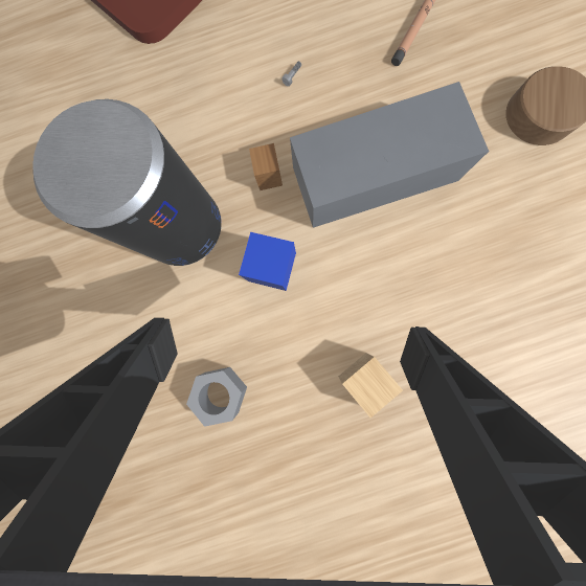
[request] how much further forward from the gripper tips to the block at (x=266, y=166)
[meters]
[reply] 0.171 meters or so.
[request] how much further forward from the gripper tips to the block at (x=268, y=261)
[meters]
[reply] 0.115 meters or so.
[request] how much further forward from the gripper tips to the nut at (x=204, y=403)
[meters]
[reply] 0.066 meters or so.
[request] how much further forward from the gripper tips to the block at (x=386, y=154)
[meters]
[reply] 0.153 meters or so.
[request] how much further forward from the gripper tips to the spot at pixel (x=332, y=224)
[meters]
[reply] 0.165 meters or so.
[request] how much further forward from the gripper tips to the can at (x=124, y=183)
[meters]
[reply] 0.074 meters or so.
